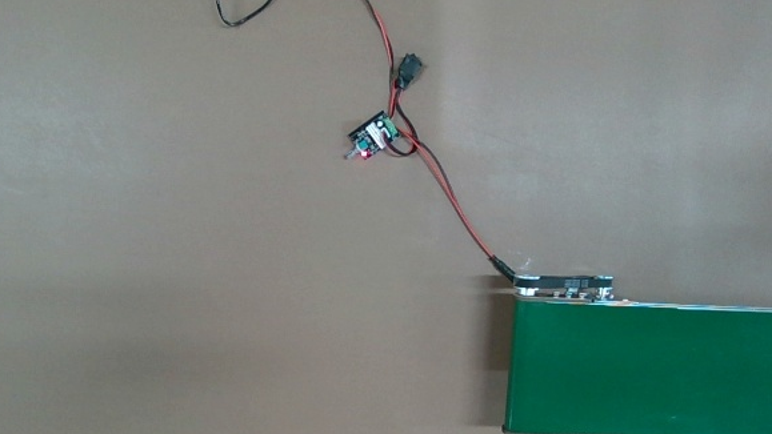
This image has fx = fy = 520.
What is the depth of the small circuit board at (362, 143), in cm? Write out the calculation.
Physical span ~ 6.5 cm
Endpoints: (345, 155), (393, 122)
Span in the image = sqrt((393 - 345)**2 + (155 - 122)**2) = 58 px
Depth = focal length * physical span / span in the image = 520 * 6.5 / 58 = 58.3 cm
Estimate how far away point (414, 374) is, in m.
0.634
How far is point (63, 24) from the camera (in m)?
0.578
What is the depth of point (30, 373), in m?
0.619
